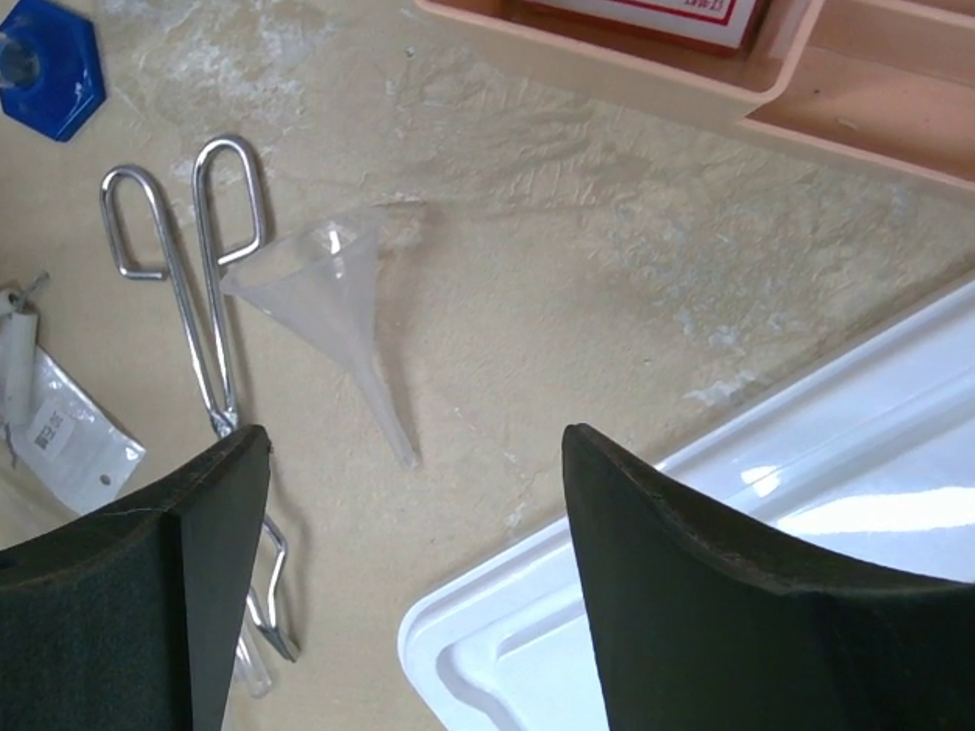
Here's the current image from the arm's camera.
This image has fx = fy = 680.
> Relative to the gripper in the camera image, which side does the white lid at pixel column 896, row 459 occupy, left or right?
right
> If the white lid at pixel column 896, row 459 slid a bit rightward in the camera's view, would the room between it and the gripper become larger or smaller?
larger
